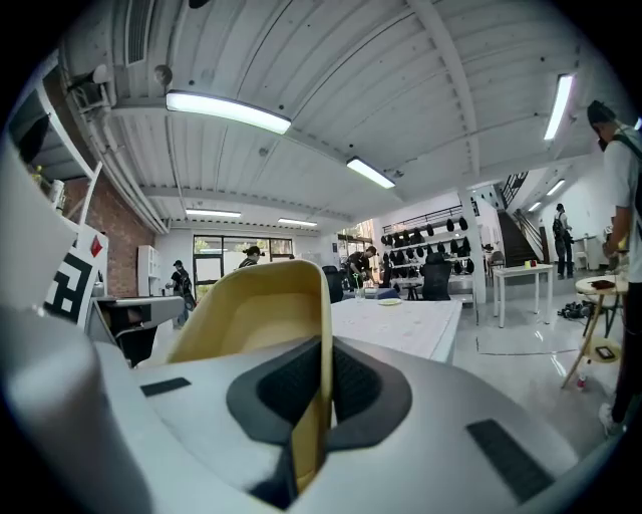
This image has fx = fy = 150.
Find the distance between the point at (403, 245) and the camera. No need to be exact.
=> approximately 346 cm
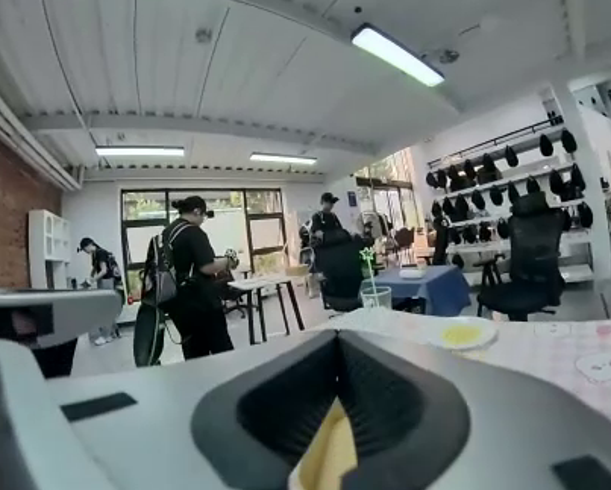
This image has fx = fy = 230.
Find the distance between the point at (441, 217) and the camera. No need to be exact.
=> approximately 265 cm
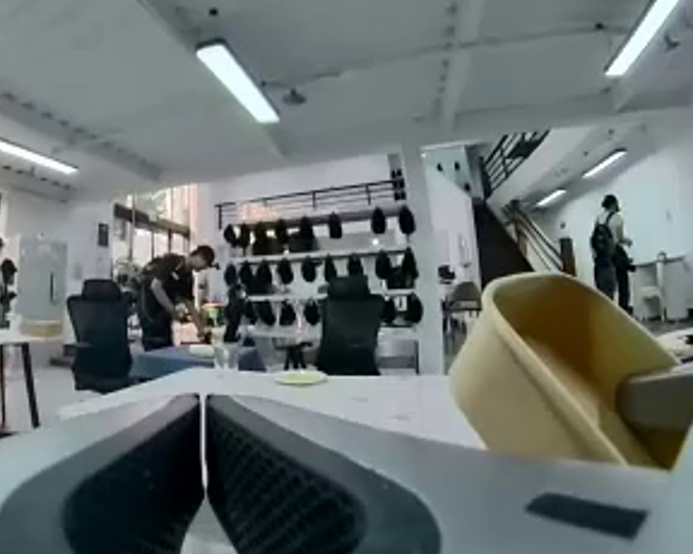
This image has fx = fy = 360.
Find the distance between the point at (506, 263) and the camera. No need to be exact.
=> approximately 775 cm
